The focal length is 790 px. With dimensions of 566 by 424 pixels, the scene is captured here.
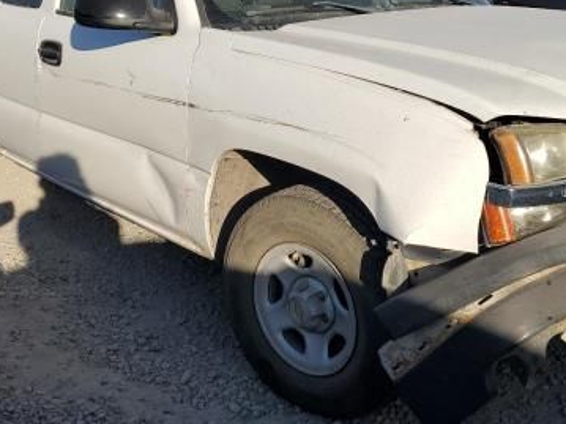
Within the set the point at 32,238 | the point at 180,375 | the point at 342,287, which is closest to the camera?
the point at 342,287

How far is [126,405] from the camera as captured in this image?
10.5ft

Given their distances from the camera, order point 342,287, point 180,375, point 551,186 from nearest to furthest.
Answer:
point 551,186, point 342,287, point 180,375

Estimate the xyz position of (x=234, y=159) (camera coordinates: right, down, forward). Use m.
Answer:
(-0.19, -0.21, 3.13)

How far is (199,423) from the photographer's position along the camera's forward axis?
3087 mm

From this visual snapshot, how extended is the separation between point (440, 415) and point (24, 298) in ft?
8.22

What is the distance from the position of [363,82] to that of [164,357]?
1.67 meters

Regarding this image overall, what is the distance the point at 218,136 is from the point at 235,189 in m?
0.27

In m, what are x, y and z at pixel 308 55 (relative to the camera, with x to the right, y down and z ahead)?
(0.09, -0.55, 2.73)

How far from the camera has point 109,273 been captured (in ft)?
14.5

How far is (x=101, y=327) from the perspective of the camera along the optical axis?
3.84m

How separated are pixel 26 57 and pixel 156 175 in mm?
1293

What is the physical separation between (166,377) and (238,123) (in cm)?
118

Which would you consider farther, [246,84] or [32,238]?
[32,238]

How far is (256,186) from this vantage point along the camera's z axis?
3.16 metres

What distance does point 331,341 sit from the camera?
2986 mm

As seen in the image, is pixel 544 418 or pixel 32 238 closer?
pixel 544 418

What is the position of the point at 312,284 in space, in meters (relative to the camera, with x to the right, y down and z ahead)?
(0.11, 0.27, 2.93)

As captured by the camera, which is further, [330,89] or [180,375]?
[180,375]

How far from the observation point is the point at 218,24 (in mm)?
3160

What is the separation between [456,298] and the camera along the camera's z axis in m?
2.31

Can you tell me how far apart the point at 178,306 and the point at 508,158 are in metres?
2.19

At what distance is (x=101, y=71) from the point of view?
11.9 feet
